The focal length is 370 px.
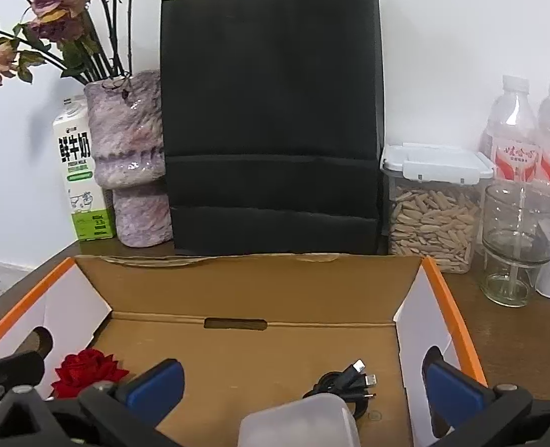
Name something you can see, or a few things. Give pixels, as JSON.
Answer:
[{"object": "clear plastic tub", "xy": [299, 432]}, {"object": "black cable", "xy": [349, 387]}]

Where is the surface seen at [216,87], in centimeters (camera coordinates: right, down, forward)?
(-6.6, -15.1, 39.3)

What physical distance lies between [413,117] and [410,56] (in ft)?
0.260

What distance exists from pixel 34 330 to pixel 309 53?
0.352 metres

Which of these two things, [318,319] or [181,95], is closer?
[318,319]

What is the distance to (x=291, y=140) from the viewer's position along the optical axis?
0.385 metres

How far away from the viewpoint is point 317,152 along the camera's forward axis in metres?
0.378

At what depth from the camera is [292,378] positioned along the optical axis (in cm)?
26.1

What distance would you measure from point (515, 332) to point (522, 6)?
38.4cm

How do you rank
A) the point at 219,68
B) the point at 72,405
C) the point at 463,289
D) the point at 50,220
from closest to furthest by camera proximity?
the point at 72,405 < the point at 463,289 < the point at 219,68 < the point at 50,220

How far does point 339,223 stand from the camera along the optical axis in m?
0.394

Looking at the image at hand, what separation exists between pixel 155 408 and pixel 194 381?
0.580ft

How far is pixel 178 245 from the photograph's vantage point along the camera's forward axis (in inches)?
18.81

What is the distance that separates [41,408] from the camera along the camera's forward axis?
6.6 centimetres

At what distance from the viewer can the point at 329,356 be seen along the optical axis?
0.280 m

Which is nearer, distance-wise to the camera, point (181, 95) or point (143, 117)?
point (181, 95)

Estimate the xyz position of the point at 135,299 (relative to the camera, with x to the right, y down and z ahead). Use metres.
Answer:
(-0.136, 0.070, 0.341)

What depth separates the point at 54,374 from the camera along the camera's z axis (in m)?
0.252
